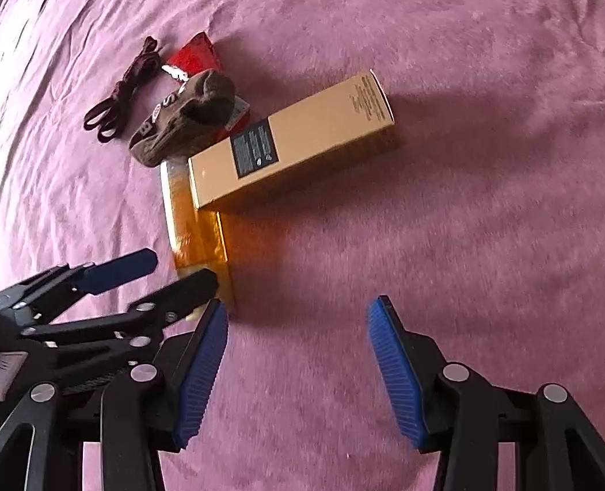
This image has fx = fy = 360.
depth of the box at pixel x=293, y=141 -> 7.1 inches
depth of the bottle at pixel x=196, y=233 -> 8.8 inches
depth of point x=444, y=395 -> 3.0 inches
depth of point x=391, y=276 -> 7.6 inches
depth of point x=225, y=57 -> 9.7 inches
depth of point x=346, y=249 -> 8.0 inches
